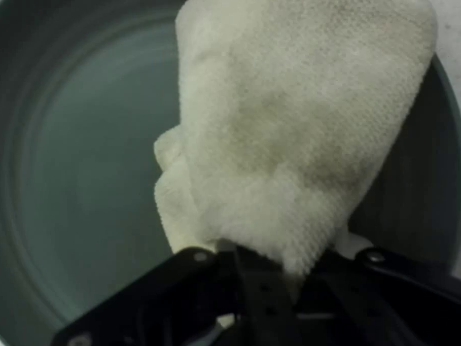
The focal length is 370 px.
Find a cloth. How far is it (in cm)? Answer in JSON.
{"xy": [302, 69], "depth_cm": 13.3}
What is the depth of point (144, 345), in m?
0.088
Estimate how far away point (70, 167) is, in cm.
21.4
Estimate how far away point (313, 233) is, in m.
0.122
